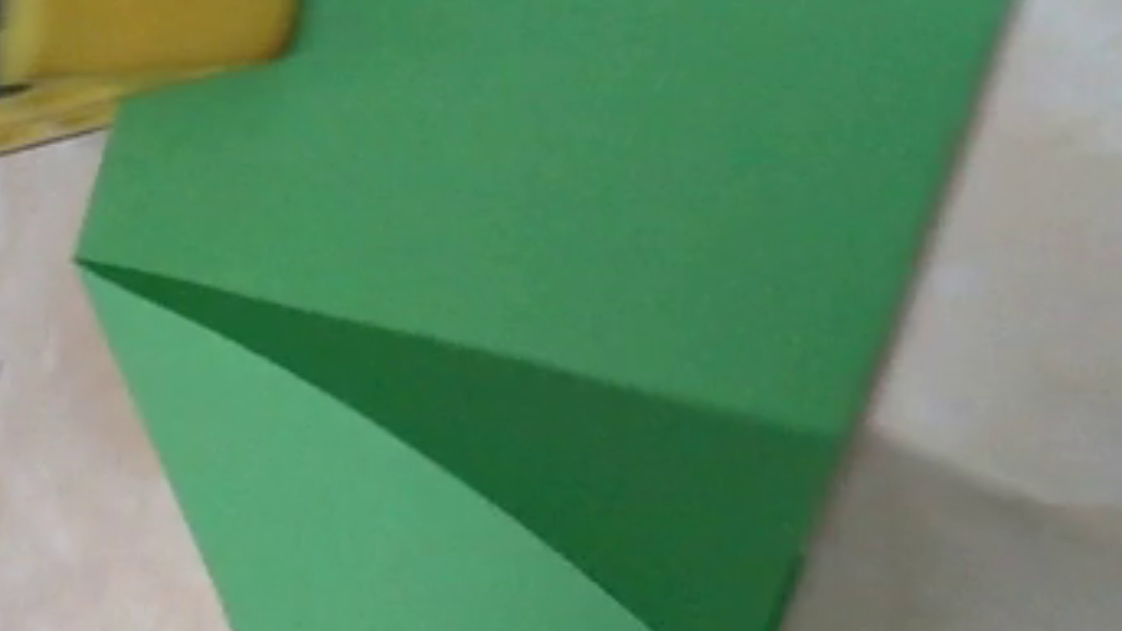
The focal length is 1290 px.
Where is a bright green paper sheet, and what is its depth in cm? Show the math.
Position in the image: (502, 295)
Endpoints: (85, 234), (817, 500)
Size in pixels = sqrt((817 - 85)**2 + (500 - 234)**2) = 779 px
Physical size ~ 10.0 cm
Distance = focal length * physical size / size in pixels = 1290 * 10.0 / 779 = 16.6 cm
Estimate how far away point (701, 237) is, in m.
0.157
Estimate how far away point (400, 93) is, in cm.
16.4
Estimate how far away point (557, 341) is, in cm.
16.0
